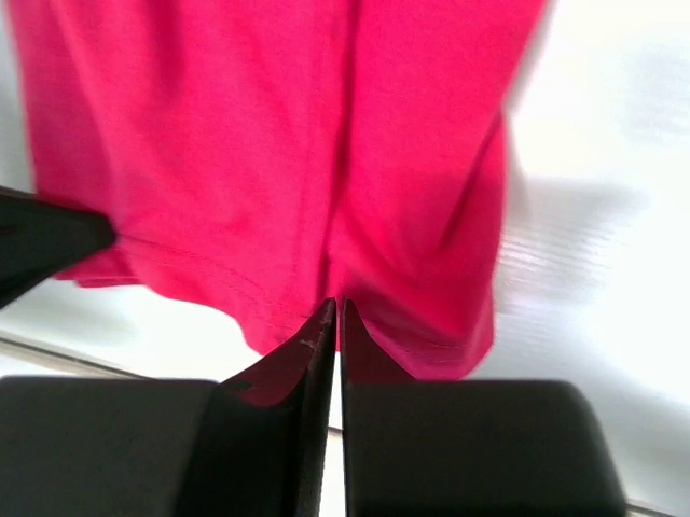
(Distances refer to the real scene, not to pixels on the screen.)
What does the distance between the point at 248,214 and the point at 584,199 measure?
0.385 feet

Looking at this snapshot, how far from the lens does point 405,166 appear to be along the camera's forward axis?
13.2 cm

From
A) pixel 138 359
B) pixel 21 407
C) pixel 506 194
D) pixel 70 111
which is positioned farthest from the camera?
pixel 138 359

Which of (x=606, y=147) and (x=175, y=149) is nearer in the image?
(x=606, y=147)

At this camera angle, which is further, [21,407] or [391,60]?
[391,60]

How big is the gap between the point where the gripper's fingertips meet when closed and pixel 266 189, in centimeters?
5.0

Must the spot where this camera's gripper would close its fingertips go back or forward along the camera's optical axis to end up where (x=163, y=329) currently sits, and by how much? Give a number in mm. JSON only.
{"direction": "forward", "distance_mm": 63}

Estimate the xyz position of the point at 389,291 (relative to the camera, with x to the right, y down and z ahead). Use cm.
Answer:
(1.2, 1.2, 14.4)

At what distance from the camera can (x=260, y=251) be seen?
16.1 cm

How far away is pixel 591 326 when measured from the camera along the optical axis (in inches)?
6.24

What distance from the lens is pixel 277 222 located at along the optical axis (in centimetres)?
15.3

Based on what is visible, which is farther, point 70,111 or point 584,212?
point 70,111

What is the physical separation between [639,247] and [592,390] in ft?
0.212

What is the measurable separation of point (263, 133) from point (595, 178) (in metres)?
0.110

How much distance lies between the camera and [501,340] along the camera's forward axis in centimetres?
17.0

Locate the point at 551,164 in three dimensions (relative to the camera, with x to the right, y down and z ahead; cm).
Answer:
(6.4, -3.0, 13.6)

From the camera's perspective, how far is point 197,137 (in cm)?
15.2

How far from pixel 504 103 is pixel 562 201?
3.8 centimetres

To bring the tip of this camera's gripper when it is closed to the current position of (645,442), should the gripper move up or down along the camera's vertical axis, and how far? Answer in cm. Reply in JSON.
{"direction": "down", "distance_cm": 6.0}

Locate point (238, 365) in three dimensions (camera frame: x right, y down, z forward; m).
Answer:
(-0.058, 0.055, 0.211)

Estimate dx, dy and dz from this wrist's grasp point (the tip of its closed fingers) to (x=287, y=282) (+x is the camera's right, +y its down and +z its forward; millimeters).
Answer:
(-20, -9, 12)

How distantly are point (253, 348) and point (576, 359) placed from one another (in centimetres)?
13.1

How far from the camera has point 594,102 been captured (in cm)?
12.6

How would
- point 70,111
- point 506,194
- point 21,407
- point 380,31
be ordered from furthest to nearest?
point 70,111, point 506,194, point 380,31, point 21,407

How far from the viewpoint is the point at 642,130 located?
0.415 ft

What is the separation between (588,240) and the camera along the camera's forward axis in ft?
0.474

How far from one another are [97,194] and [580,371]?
0.698ft
